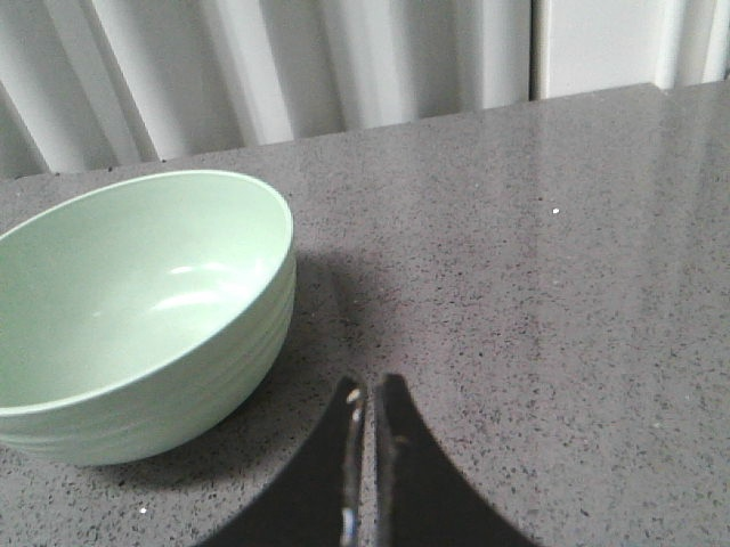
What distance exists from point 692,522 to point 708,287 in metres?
0.158

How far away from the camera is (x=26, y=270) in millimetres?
350

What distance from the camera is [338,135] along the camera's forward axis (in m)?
0.620

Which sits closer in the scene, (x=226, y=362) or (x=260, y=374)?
(x=226, y=362)

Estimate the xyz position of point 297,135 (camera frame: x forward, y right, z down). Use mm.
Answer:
(642, -83, -145)

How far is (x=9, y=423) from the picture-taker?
0.226 metres

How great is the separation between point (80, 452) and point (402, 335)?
185mm

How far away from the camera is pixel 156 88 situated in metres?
0.613

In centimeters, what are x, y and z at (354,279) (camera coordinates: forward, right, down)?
(40.5, -1.1, 1.3)

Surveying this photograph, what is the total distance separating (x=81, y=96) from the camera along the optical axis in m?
0.639

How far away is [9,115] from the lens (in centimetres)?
64.8

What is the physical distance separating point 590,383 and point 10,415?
0.888 ft

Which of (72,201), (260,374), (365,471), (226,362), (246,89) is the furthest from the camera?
(246,89)

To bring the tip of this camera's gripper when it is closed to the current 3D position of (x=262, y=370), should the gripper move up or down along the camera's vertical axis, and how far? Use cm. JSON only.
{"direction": "down", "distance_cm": 2.4}

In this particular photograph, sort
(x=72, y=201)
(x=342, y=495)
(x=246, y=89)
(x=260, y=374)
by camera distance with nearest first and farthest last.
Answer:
1. (x=342, y=495)
2. (x=260, y=374)
3. (x=72, y=201)
4. (x=246, y=89)

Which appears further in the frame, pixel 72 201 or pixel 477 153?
pixel 477 153

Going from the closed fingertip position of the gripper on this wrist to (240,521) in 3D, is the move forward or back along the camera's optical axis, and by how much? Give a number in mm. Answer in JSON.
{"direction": "back", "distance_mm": 50}

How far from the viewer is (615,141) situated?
0.504 m

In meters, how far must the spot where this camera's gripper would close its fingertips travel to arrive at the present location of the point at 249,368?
0.163

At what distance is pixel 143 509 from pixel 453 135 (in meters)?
0.434

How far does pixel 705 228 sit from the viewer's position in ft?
1.271

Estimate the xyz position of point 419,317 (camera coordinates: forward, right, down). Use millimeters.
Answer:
(363, 32, 36)

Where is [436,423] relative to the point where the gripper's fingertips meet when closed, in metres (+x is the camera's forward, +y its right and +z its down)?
(0.179, 0.035, 0.054)

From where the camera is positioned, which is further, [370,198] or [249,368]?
[370,198]

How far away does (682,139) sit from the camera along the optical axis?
1.602 ft

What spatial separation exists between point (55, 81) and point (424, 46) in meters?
0.406
